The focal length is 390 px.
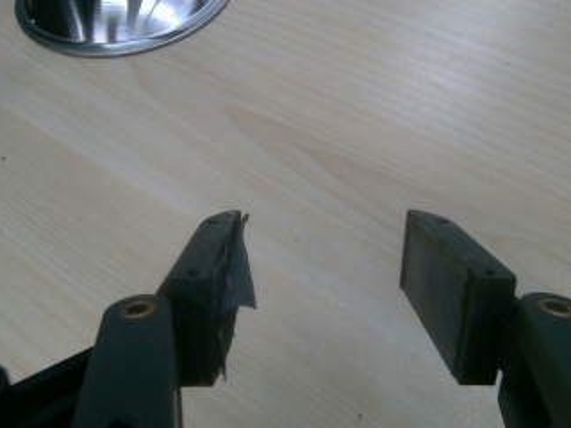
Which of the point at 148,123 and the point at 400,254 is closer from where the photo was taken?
the point at 400,254

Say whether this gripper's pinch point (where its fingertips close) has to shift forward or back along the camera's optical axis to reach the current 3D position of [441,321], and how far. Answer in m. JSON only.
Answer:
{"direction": "back", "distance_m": 0.029}

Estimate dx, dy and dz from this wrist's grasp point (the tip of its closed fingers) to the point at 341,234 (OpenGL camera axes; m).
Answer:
(0.016, -0.003, -0.062)

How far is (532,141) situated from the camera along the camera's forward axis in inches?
7.76

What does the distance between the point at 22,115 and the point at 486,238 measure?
24.8 centimetres

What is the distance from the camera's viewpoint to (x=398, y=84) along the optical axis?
21.8cm

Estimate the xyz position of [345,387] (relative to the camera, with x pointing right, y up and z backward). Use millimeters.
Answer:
(22, -65, -145)

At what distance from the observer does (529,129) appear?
0.201 m

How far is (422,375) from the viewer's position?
14.6cm

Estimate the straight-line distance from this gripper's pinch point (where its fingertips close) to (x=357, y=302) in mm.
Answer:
60

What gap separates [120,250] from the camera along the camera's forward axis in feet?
0.569

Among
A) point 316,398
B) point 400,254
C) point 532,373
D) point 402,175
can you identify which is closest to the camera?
point 532,373

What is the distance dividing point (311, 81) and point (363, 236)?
0.327ft

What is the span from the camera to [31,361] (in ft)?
0.499

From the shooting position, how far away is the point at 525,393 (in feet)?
0.212

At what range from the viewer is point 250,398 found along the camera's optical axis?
14.4cm

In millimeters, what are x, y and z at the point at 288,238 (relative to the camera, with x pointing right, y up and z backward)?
(1, -11, -174)

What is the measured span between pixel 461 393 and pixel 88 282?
0.156 metres

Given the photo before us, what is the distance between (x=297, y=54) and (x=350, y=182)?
0.095 metres

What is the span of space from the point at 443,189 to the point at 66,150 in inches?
7.51

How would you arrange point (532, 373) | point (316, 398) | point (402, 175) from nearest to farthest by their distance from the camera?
point (532, 373)
point (316, 398)
point (402, 175)

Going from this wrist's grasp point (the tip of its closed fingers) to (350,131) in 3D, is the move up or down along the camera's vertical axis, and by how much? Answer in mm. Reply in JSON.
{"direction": "up", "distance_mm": 50}

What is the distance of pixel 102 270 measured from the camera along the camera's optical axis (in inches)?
6.67

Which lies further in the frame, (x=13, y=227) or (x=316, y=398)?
(x=13, y=227)

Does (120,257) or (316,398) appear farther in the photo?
(120,257)

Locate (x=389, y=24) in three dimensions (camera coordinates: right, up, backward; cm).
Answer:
(6.6, 12.0, -24.4)
